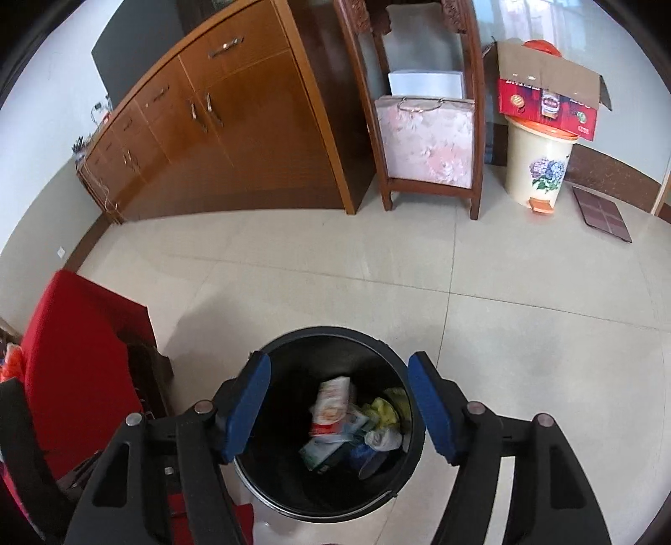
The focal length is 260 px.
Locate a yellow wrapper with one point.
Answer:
(388, 409)

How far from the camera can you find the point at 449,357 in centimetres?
49.0

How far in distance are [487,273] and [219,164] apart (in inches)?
37.72

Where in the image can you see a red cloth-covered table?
(80,356)

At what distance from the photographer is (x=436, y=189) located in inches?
26.13

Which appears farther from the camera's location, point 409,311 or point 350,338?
point 409,311

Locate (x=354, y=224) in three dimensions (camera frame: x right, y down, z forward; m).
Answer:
(0.050, -0.200, 0.794)

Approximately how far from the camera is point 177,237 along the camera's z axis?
1098 millimetres

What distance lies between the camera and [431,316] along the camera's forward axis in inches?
21.83

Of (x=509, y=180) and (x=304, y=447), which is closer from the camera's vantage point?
(x=304, y=447)

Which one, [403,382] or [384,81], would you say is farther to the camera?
[384,81]

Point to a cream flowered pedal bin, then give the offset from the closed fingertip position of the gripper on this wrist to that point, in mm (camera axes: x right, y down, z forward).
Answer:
[539, 168], offset (595, -391, 395)

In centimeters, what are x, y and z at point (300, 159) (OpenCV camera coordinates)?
(-11.3, -38.8, 70.6)

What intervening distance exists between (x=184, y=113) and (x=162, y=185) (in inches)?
21.81

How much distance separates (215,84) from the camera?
0.519 meters

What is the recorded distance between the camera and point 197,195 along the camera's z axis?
1.013m

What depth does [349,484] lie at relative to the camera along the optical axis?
324 millimetres

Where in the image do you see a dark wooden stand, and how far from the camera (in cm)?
(478, 140), 48.0 cm

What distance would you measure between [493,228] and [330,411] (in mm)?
663

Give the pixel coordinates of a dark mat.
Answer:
(602, 214)

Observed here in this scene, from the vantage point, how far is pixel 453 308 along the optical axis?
550mm

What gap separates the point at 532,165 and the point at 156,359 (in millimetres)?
1232

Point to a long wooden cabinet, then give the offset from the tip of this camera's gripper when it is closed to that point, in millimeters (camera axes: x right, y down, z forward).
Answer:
[235,126], offset (-325, -547, 519)
